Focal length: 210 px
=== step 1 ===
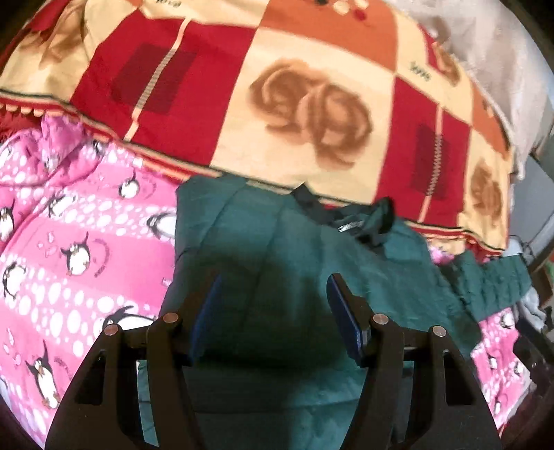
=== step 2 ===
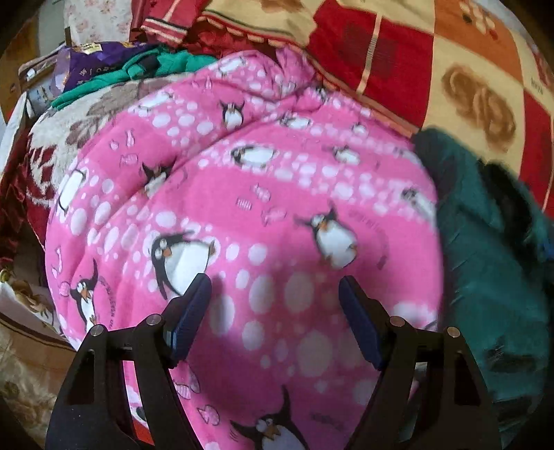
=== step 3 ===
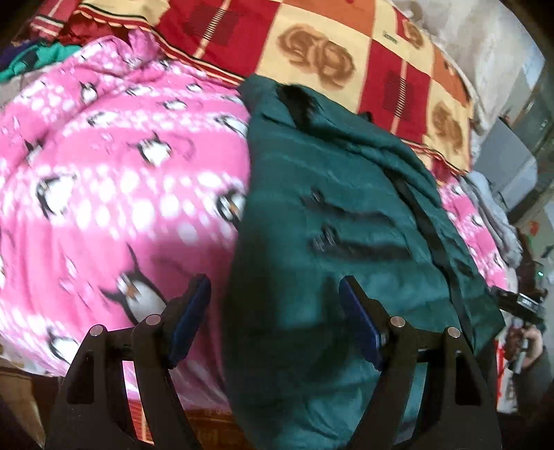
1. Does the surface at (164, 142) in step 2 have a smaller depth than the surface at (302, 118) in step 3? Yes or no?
yes
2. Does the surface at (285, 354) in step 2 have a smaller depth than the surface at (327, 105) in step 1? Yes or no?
yes
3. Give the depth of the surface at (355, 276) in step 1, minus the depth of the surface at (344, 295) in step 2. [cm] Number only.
9
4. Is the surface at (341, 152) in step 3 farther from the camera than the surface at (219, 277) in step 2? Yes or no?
yes
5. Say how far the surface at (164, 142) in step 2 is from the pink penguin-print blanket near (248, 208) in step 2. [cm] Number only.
13
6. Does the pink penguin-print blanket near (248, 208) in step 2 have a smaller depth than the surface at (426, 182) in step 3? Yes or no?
yes
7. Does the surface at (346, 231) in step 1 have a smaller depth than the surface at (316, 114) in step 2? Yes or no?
yes
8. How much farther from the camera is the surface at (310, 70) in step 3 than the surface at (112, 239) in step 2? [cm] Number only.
26
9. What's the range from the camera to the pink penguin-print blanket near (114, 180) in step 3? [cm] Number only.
14
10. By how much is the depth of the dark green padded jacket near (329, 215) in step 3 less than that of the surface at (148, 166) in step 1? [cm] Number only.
10
